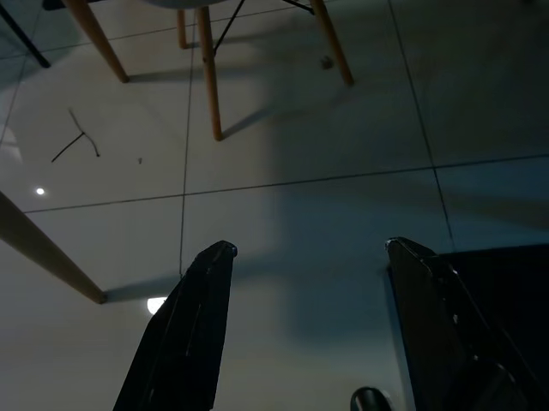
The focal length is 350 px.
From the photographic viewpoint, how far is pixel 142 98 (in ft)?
3.27

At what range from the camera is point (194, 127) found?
933 mm

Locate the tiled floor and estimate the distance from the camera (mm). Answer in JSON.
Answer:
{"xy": [300, 163], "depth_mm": 853}

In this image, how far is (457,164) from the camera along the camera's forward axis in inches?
32.16

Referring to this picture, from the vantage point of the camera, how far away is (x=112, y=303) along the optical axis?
77.6 centimetres

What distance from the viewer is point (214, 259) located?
112mm

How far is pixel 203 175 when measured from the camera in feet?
2.87

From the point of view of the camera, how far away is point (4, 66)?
1.12m

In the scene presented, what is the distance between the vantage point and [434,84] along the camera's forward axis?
0.89m

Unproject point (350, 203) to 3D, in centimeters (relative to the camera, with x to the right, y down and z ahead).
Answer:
(16.5, -0.5, 80.8)

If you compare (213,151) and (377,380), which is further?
(213,151)

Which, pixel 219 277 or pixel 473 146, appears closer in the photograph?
pixel 219 277

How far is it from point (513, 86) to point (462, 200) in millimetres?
342

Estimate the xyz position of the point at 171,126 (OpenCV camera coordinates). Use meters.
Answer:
(-0.292, -0.215, 0.944)

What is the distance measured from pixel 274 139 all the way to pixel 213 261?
80.4 centimetres

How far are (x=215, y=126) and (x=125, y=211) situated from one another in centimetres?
30.8

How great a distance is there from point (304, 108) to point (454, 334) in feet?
2.91

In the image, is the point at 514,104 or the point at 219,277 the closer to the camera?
the point at 219,277
